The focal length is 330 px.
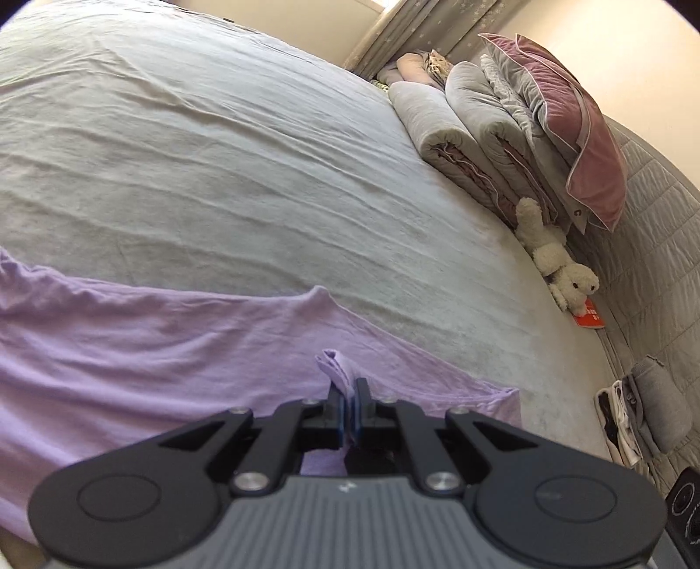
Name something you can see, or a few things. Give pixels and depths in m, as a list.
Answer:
- lilac garment (145, 350): 0.152 m
- pink pillow (582, 145): 0.529 m
- grey bed sheet (218, 166): 0.290 m
- red booklet (590, 315): 0.746 m
- white plush toy (556, 262): 0.698 m

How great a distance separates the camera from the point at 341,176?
0.425 meters

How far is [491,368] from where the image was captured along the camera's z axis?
34.3cm

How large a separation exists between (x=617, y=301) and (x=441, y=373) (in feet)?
2.946

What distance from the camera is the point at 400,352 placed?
0.267 m

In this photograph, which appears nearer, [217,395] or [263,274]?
[217,395]

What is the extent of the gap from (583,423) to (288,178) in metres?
0.584

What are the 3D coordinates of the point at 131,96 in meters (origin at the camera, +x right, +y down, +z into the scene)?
(-0.274, -0.268, 0.279)

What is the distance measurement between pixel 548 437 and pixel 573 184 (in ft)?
1.940

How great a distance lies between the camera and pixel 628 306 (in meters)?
0.725

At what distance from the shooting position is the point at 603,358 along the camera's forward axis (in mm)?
672

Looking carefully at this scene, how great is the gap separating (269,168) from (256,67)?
1.549ft

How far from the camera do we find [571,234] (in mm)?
942

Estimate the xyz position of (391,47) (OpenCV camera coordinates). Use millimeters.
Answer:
(306, -1811, 1729)

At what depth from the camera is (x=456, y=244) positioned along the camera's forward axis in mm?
507

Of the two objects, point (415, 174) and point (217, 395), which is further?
point (415, 174)

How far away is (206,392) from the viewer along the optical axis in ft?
0.529

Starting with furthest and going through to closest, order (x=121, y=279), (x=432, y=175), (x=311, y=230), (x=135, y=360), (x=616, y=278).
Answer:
(x=616, y=278) → (x=432, y=175) → (x=311, y=230) → (x=121, y=279) → (x=135, y=360)
